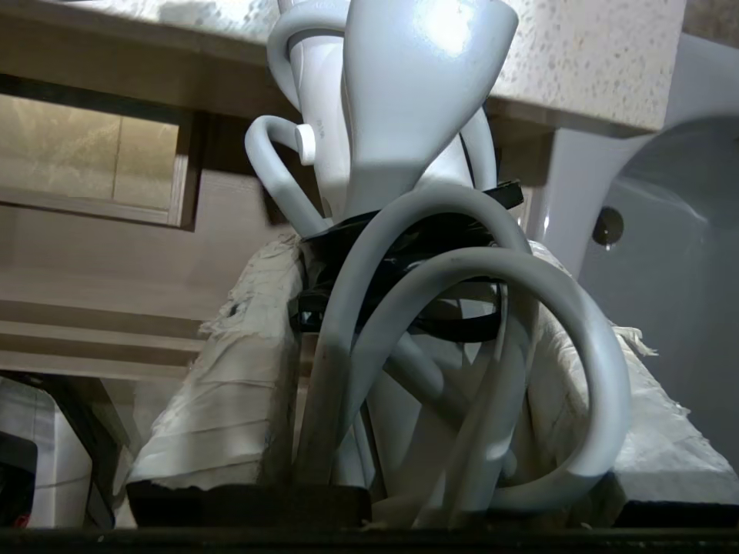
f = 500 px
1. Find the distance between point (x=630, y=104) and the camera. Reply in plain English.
306 mm or so.
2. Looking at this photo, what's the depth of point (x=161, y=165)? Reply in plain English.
Approximately 785 mm.
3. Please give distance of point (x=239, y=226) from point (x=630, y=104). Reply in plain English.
The distance is about 609 mm.
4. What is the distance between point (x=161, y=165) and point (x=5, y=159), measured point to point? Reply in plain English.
222 mm or so.
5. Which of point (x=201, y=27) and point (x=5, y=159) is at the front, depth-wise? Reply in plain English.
Should be point (x=201, y=27).
